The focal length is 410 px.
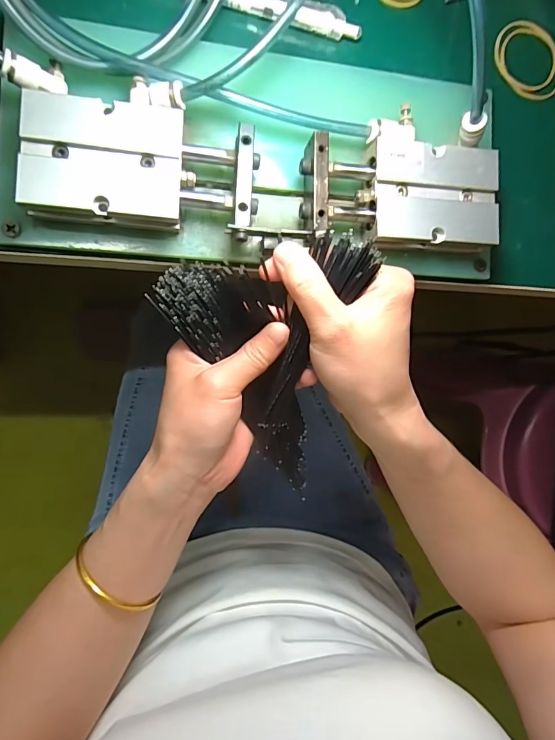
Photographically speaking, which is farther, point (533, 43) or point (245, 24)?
point (533, 43)

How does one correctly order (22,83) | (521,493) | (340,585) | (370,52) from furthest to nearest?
(521,493)
(340,585)
(370,52)
(22,83)

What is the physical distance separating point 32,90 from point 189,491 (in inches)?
8.45

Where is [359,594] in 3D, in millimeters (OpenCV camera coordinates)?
(68, 189, 351)

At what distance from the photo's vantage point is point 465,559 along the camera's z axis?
27.5cm

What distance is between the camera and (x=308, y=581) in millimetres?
341

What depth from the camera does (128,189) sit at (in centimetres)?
19.1

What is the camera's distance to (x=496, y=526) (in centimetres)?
25.7

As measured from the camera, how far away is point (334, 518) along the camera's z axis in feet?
1.41

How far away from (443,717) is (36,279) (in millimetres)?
930

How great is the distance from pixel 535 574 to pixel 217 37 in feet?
1.23

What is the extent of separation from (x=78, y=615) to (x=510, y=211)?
0.36 metres

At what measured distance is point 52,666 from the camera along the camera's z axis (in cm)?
22.4

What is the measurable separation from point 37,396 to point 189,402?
860 mm

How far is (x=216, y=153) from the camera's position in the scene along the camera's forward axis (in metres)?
0.20

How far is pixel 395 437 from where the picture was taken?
0.22 meters

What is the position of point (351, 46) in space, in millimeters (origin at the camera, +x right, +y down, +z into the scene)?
(45, -198, 244)

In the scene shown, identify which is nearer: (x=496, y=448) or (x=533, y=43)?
(x=533, y=43)

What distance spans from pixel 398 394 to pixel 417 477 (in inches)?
2.41

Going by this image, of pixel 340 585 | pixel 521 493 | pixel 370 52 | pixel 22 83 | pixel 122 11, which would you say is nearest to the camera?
pixel 22 83

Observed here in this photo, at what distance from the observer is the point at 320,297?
0.654 feet

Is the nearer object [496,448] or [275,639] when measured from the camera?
[275,639]

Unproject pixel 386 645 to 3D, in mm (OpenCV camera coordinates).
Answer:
(83, 209, 318)
